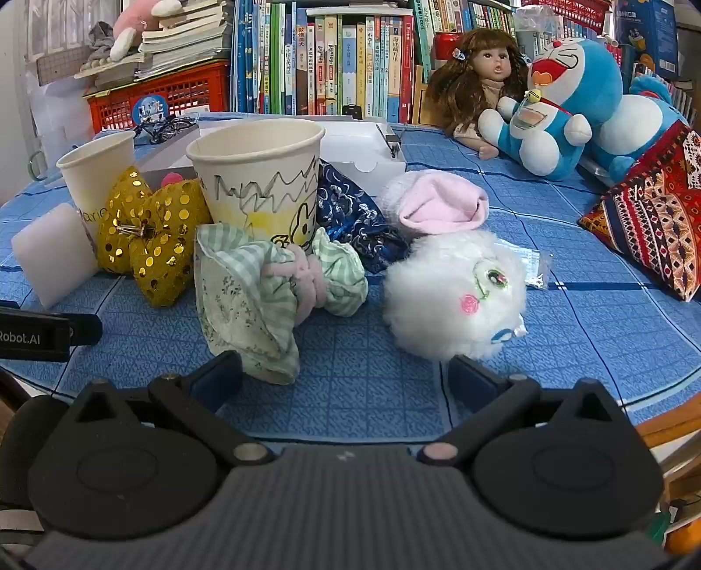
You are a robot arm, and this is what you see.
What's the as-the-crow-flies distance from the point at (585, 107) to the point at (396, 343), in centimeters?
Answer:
39.6
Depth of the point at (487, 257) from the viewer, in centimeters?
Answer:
16.1
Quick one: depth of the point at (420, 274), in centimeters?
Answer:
15.1
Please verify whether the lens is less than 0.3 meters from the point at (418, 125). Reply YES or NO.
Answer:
NO
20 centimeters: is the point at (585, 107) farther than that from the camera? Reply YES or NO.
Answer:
YES
